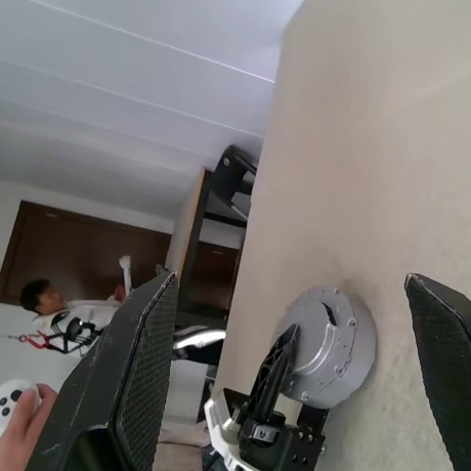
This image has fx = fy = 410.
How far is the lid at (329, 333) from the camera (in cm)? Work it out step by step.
Physical size ≈ 8.7 cm
Edges: (298, 402), (347, 297)
Size in the image = √((347 - 298)² + (402 - 297)²) = 116 px
Depth = focal length × physical size / size in the image = 410 × 8.7 / 116 = 30.7 cm
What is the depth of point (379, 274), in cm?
31.2
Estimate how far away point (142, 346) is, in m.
0.07
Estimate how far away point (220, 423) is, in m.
0.31
